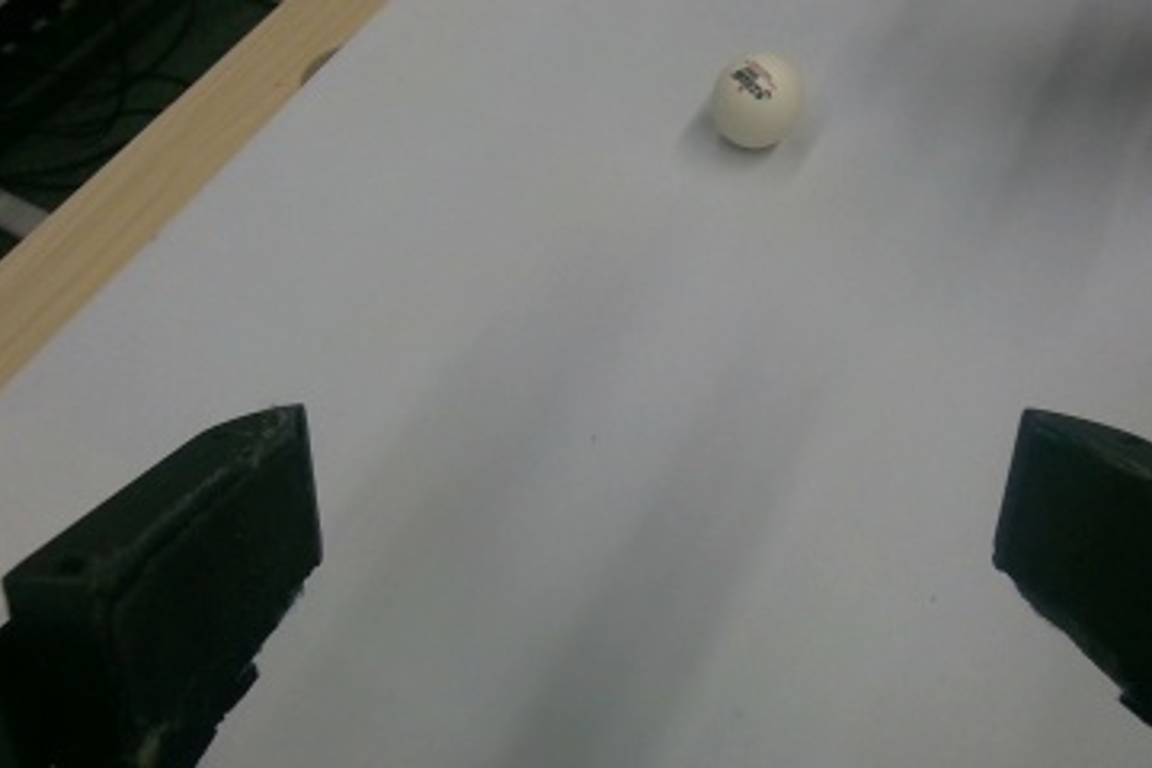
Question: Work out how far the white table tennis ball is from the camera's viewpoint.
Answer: 289 millimeters.

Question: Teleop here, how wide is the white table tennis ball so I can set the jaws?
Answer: 38 millimeters.

